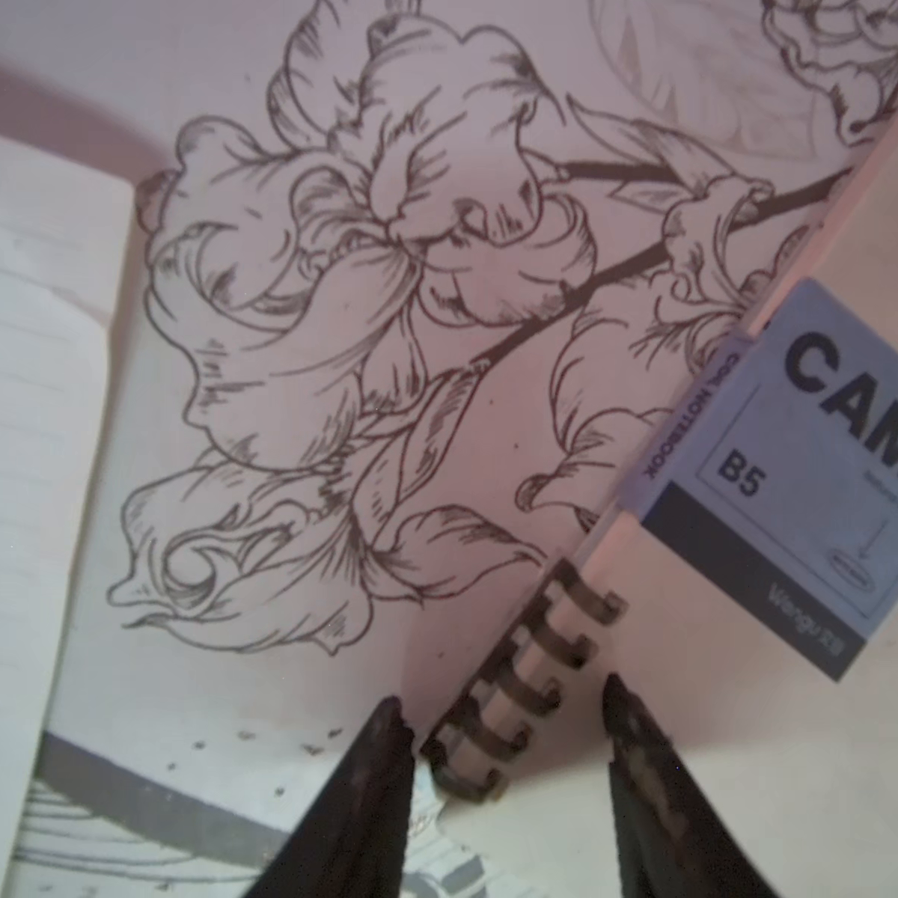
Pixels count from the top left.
Operator: Is the blue label positioned on the left of my jaws? (yes/no)
Robot: No.
Operator: Is the gripper's fingertip position short of the blue label after moving 11 mm forward? (yes/no)
Robot: Yes.
